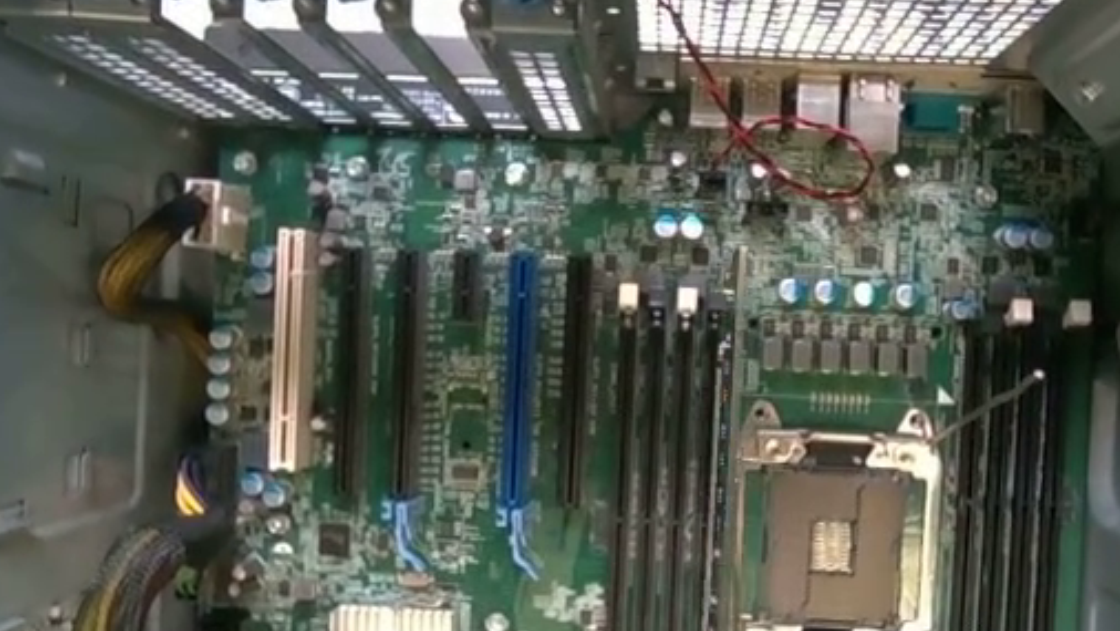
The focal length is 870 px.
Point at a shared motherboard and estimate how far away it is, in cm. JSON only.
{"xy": [581, 417], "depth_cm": 31.5}
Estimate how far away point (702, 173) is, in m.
0.302
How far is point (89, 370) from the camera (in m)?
0.267
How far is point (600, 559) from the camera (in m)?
0.322
